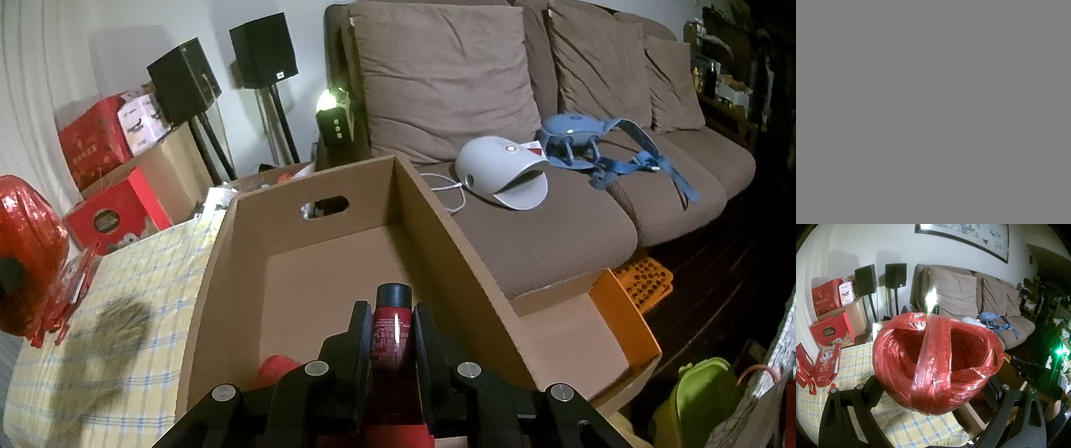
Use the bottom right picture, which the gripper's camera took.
Please tell me the depth of the red twine ball at <936, 363> as seen from the camera. Report lengths in cm.
=> Maybe 6.7 cm.
How far apart, point to point, are point <867, 294> and the red twine ball at <936, 363> (cm)?
=> Estimated: 85.2 cm.
Say the depth of point <879, 366>. Report lengths in cm.
=> That's 7.2 cm.
I need to know which of point <931, 368> and point <867, 294> is farther from the camera.
=> It would be point <867, 294>.
Next: point <1003, 294> or point <913, 309>, which is closer to the camera?
=> Point <913, 309>, it seems.
Which one is closer up, point <902, 328> or point <948, 281>?
=> Point <902, 328>, by the look of it.
If I drew a straight line from point <1003, 294> to point <902, 328>, how long would it be (cm)?
=> About 162.2 cm.
